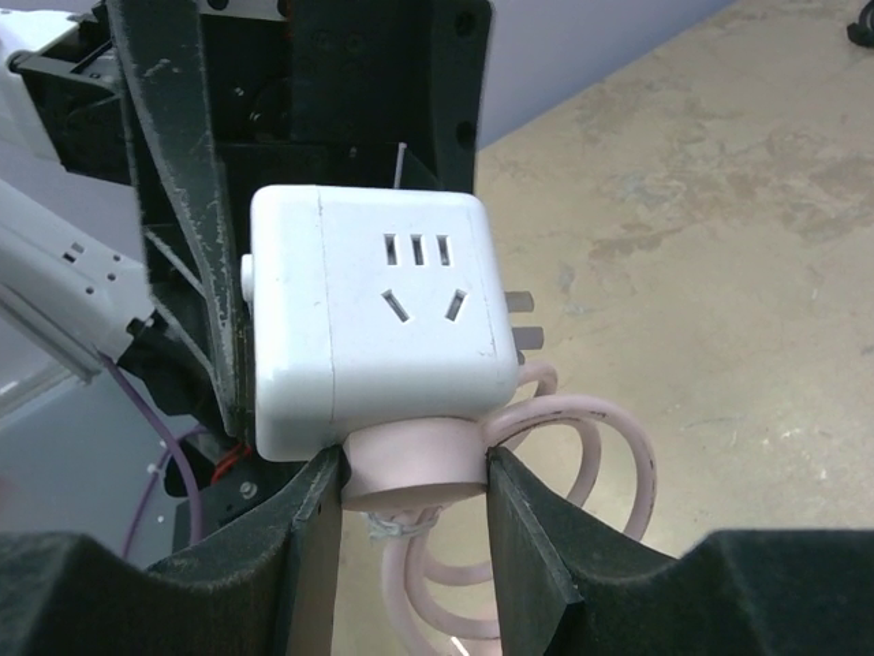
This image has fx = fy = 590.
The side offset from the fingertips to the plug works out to 0.4 inches left.
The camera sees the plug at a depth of 5.1 inches.
